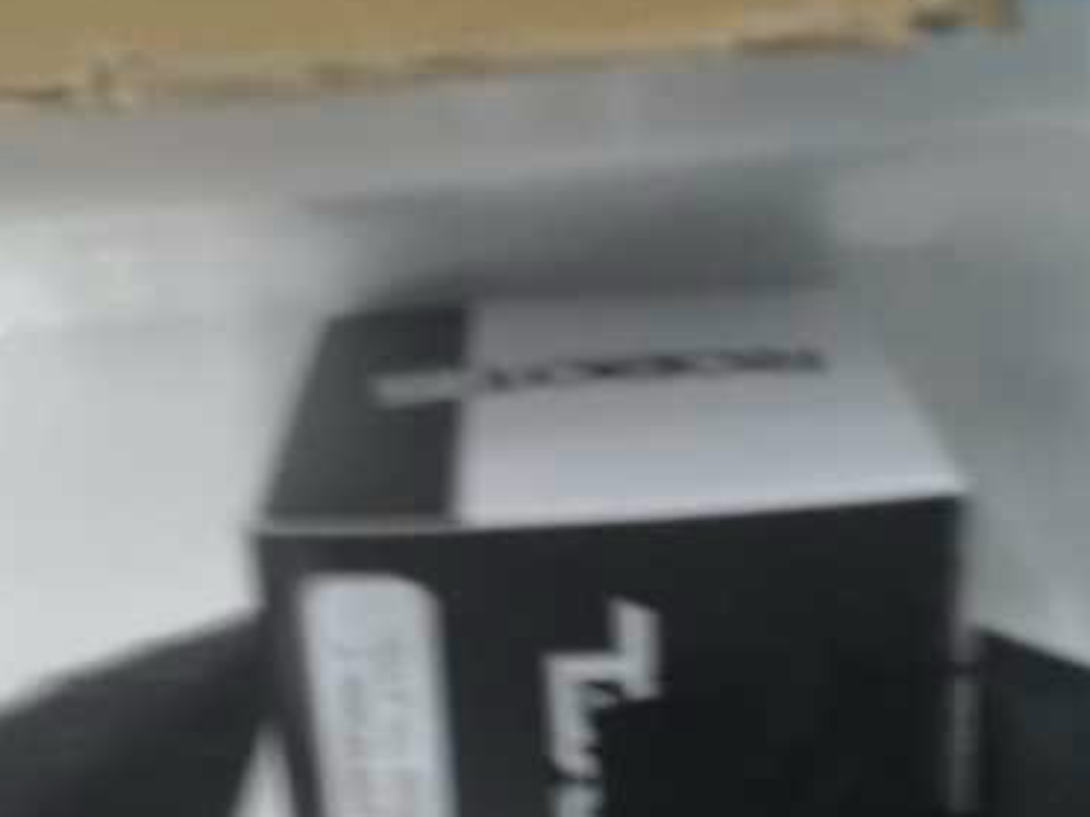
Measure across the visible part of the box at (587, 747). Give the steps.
Actual span ≈ 4.5 cm
Edges: (289, 747), (947, 747)
Span in pixels = 947 − 289 = 658 px
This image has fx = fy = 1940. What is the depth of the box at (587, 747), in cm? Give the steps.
Depth = focal length × actual span / span in pixels = 1940 × 4.5 / 658 = 13.3 cm
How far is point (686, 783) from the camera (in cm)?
13.4
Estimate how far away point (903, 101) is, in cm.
12.8
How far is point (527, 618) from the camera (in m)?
0.13
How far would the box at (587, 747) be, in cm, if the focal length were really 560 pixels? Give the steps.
Depth = focal length × actual span / span in pixels = 560 × 4.5 / 658 = 3.8 cm
